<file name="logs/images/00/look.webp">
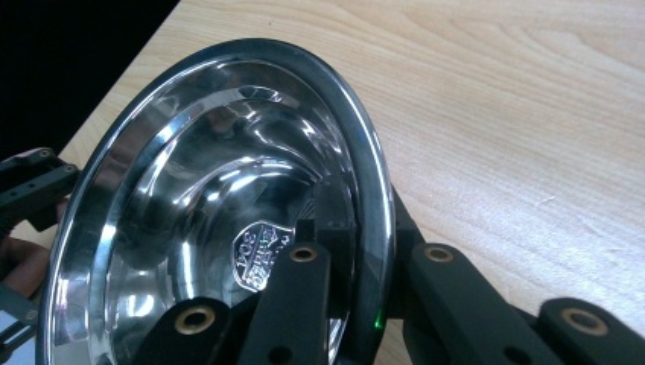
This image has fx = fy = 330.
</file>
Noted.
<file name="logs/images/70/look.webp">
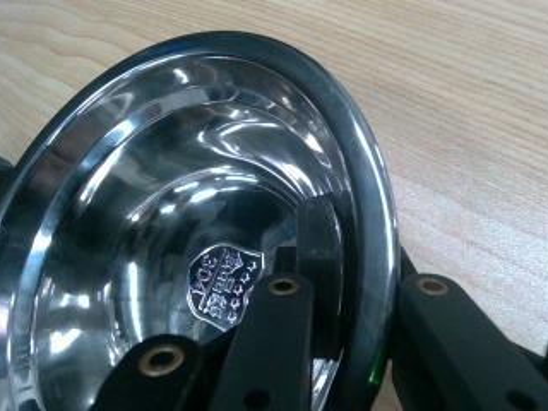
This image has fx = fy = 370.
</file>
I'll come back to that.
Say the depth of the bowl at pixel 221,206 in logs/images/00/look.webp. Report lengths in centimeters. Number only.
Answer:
18.2
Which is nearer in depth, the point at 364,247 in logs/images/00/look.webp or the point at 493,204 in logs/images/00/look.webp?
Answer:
point at 364,247 in logs/images/00/look.webp
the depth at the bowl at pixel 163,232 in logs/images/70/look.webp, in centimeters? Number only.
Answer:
13.6
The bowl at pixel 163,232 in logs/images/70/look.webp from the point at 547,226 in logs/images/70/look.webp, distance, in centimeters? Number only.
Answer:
12.3
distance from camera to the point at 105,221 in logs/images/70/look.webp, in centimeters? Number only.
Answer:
13.7
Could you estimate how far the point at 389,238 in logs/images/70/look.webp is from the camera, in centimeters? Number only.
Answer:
7.1
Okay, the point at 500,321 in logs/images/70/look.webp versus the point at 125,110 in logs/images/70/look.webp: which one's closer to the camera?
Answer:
point at 500,321 in logs/images/70/look.webp
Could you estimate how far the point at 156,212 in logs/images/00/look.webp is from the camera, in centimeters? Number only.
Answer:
18.1
